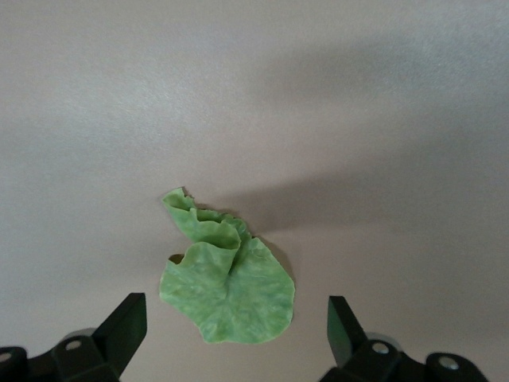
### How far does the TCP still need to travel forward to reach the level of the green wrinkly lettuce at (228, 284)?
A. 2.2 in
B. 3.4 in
B

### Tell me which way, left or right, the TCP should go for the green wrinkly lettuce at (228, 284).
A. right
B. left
B

